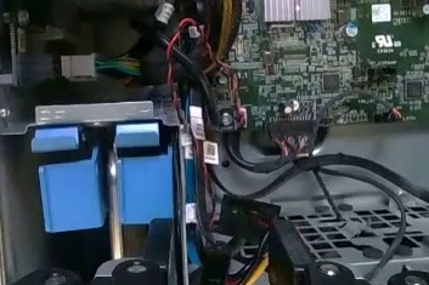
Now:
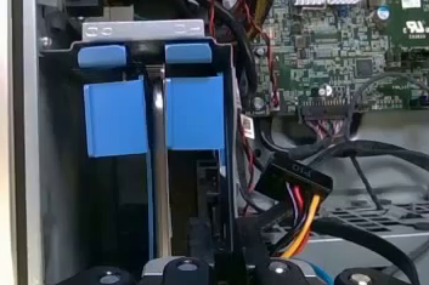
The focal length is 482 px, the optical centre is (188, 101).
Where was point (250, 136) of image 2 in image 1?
[214, 161]
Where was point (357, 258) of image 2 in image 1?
out of view
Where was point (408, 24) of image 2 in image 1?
[377, 39]
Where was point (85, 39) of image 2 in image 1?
[39, 122]
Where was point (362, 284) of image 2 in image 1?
on the gripper
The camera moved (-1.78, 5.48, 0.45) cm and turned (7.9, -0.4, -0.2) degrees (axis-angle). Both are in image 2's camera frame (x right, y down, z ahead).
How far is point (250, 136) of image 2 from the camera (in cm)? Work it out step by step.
Same point in image 1: (214, 161)
Lens distortion: small
Corrected for the turn = (214, 161) rotated by (-7.9, 0.4, 0.2) degrees = (218, 230)
Shift in y = 230 − 136 = 94 px
Pixels from centre = 230 − 101 = 129 px
Depth = (focal length × move down − pixels from centre × move ahead) / shift = (482 × 5.48 − 129 × 0.45) / 94 = (2641.36 − 58.05) / 94 = 2583.31 / 94 = 27.5 cm
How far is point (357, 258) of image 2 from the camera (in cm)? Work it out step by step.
Same point in image 1: out of view, so can't triangulate
Depth ≈ 22.9 cm
